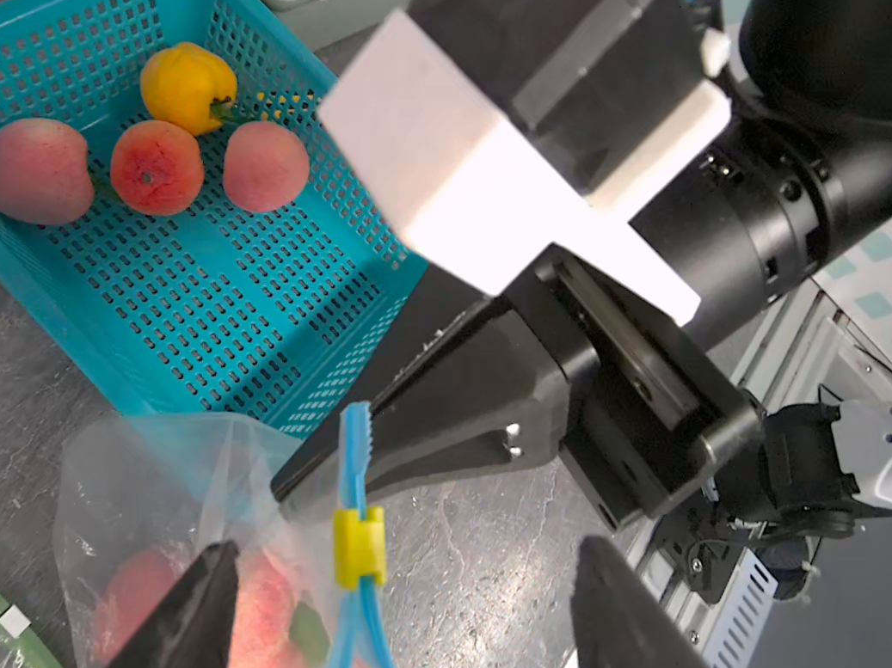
Check: the teal basket at x=217, y=307 lies to the left of the end effector? yes
If I wanted my jaws lined up with the peach at x=33, y=178, how far would I slide sideways (inches)? left by 10.2 inches
What's the remaining forward stroke to the teal basket at x=217, y=307 (inches)? 13.1 inches
Would a 5.5 inches advance of the TCP along its approach vector fall short of the peach at x=33, y=178? yes
